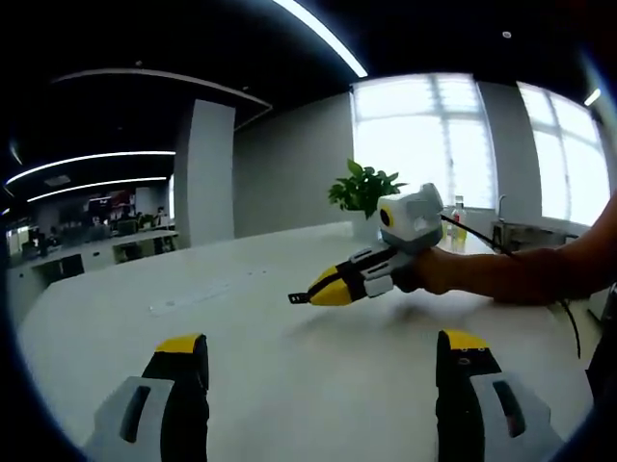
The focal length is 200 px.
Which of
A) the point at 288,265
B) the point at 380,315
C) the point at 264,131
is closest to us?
the point at 380,315

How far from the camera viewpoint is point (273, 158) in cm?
285.7

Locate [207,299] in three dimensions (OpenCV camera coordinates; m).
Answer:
(-0.195, 0.102, 0.314)

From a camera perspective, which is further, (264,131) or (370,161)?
(264,131)

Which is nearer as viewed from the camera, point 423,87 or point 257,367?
point 257,367

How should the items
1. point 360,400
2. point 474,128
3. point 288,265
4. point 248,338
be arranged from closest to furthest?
point 360,400 → point 248,338 → point 288,265 → point 474,128

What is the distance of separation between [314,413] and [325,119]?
287.1 centimetres

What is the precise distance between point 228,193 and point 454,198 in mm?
2752

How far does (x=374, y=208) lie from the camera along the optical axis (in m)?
0.837

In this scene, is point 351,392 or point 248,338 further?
point 248,338

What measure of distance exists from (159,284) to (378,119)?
2.645 m

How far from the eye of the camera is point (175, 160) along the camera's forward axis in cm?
213.5

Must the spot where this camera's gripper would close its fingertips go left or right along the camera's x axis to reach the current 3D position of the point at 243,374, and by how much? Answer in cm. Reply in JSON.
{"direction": "left", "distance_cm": 6.9}

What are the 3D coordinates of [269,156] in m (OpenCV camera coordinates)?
(-0.746, -1.324, 2.888)

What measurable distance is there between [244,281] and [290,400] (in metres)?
0.315

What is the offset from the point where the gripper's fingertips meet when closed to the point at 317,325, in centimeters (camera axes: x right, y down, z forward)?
(0.2, 5.8, 12.5)

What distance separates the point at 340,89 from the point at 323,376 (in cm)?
300.9

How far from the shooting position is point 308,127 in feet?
8.221

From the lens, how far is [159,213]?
146.05 inches

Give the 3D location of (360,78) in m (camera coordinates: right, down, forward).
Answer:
(0.555, -2.160, 2.002)

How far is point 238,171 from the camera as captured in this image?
10.748 ft

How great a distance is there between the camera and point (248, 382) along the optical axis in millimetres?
147

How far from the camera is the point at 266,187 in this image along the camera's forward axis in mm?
2992

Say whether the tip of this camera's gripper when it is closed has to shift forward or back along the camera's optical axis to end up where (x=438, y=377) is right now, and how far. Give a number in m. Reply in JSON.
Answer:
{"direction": "back", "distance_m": 0.055}

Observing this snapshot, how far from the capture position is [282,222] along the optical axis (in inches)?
115.28

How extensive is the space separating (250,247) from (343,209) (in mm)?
489

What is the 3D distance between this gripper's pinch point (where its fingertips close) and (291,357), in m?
0.097
